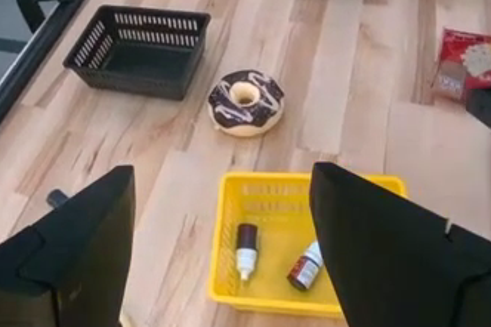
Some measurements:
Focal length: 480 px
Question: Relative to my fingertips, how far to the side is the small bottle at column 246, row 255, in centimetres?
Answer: right: 4.3 centimetres

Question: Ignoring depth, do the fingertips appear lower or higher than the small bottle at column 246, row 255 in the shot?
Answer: higher

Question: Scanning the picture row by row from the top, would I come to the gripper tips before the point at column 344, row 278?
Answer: yes

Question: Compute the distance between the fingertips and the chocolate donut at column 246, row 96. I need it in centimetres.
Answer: roughly 42.5 centimetres

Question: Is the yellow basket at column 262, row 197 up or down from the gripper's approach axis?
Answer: down

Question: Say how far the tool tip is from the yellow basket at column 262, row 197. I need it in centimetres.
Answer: roughly 34.7 centimetres

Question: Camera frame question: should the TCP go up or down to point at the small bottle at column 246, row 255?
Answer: down

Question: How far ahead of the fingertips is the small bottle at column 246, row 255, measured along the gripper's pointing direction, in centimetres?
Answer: roughly 25.1 centimetres

